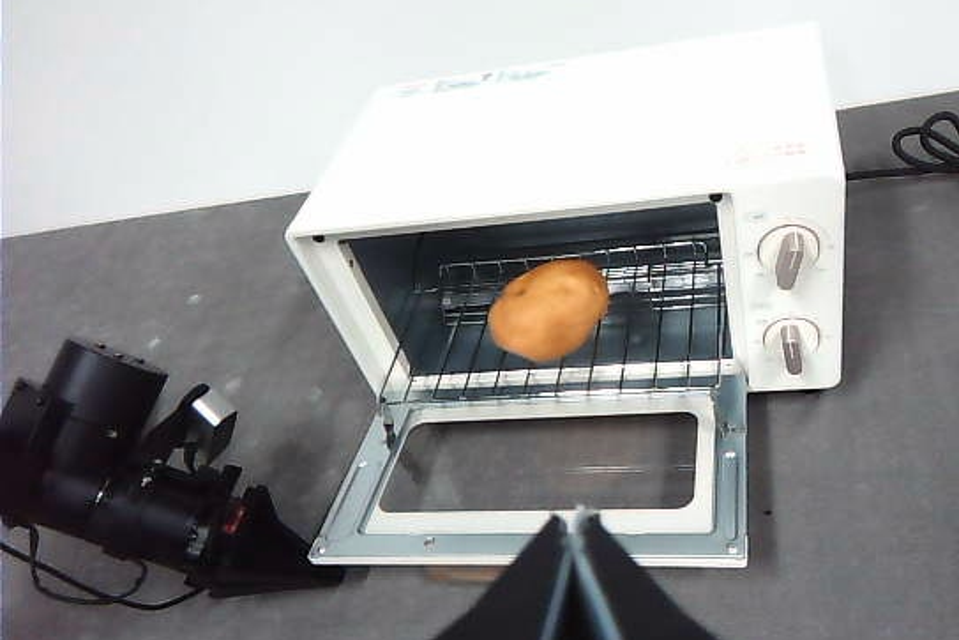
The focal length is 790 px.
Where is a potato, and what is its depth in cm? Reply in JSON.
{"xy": [550, 306], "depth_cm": 53.5}
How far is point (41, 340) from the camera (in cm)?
86.5
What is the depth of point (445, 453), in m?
0.634
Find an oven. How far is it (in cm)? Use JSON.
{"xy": [583, 117], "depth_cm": 55.4}
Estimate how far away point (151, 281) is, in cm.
90.8
